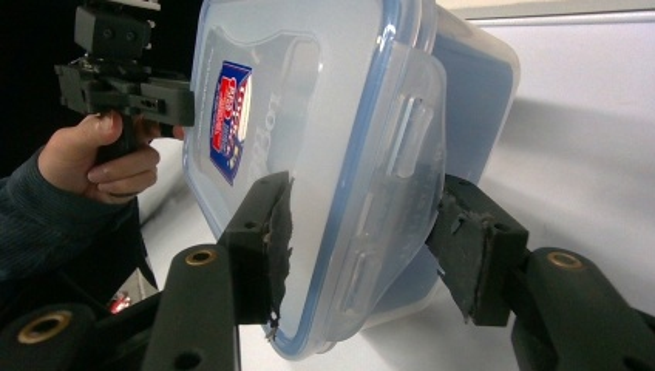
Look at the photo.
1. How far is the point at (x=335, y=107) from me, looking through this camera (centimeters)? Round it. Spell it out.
Nine centimetres
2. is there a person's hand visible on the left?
Yes, on the left
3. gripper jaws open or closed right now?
Open, jaws apart
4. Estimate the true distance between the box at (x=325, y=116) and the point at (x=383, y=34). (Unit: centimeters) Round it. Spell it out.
Three centimetres
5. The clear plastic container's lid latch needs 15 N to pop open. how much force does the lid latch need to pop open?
The lid latch needs 15 N to pop open.
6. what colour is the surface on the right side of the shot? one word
White
